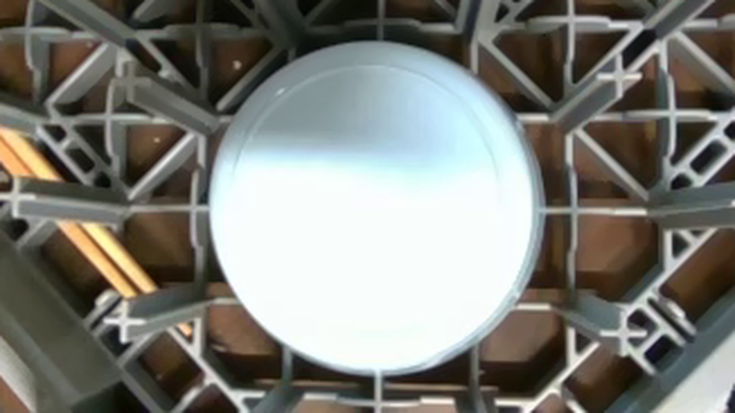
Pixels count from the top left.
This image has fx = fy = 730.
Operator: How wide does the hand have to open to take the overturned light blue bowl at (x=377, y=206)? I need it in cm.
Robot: approx. 10.2 centimetres
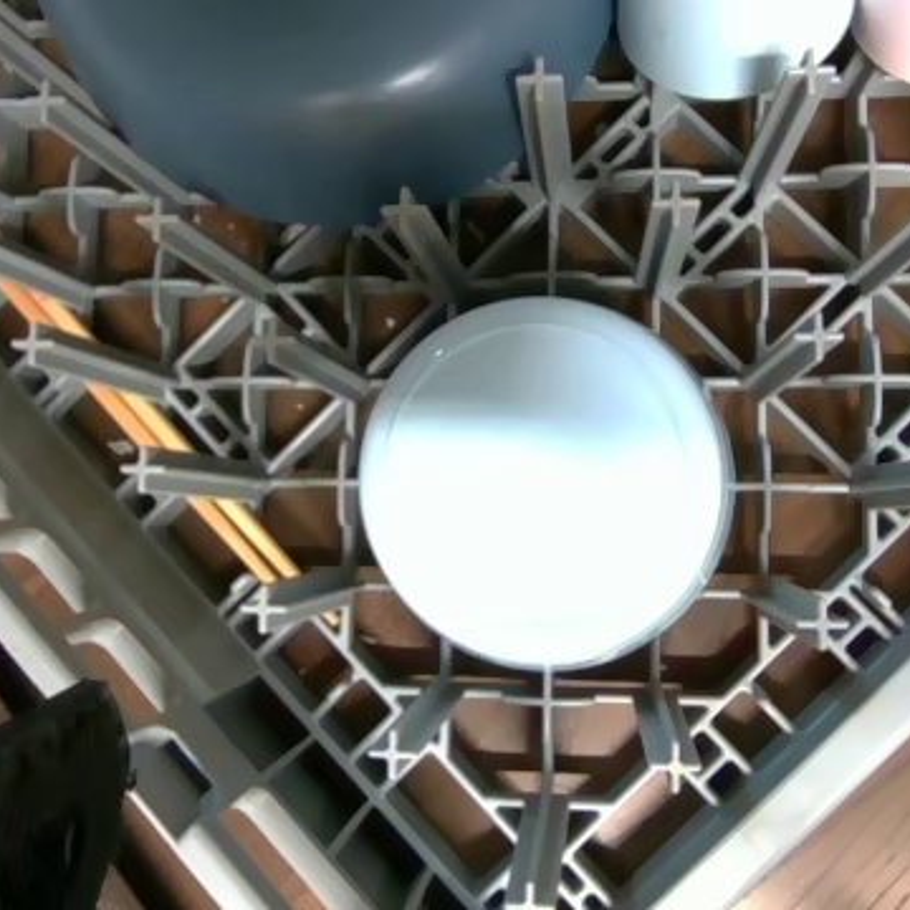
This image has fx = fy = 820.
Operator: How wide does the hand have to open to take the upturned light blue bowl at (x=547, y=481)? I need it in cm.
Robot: approx. 10.1 centimetres
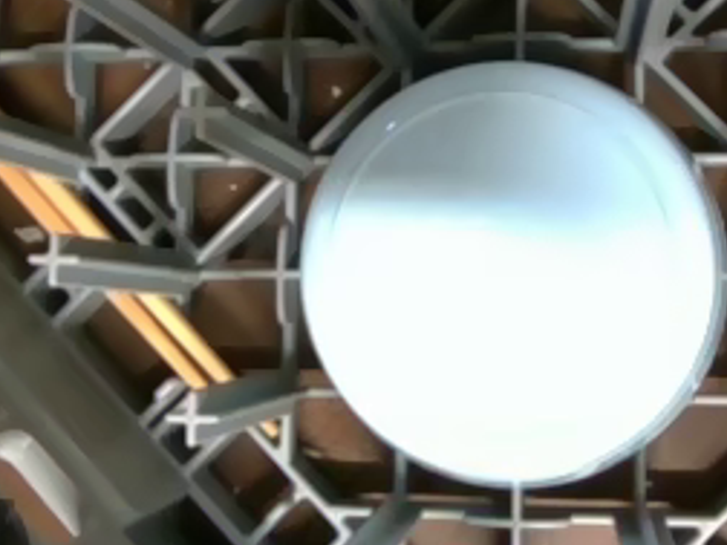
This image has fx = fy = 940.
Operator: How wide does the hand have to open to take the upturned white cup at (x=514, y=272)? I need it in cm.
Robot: approx. 10.1 centimetres
